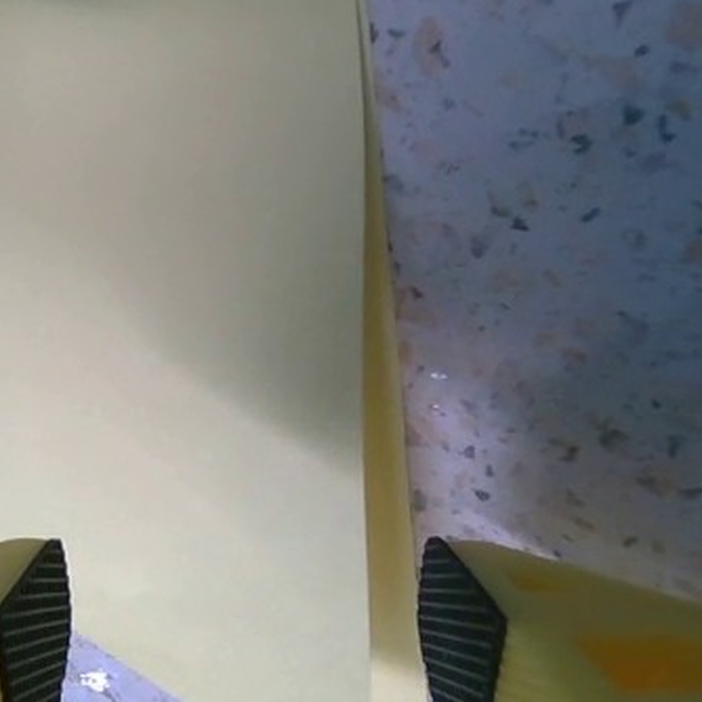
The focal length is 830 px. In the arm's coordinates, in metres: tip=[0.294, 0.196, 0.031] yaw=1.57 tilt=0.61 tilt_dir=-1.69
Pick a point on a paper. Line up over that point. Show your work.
Paper: at (148, 181)
Spot straight below the gripper: (345, 471)
Gap right in the image ~ -0.031 m
Gap up in the image ~ 0.036 m
Image right, in the arm's axes = (cos(yaw), sin(yaw)) = (cos(1.57), sin(1.57)) = (0.001, 1.000)
Image up, in the arm's axes = (-sin(yaw), cos(yaw)) = (-1.000, 0.001)
Move = gap right * image right + gap up * image up = -0.031 * (0.001, 1.000) + 0.036 * (-1.000, 0.001) = (-0.036, -0.031) m
New position = tip + move = (0.294, 0.196) + (-0.036, -0.031) = (0.258, 0.165) m
Length of the move = sqrt((-0.036)**2 + (-0.031)**2) = 0.048 m
Already lined up (within 0.02 m)? 0.048 >= 0.02, so no
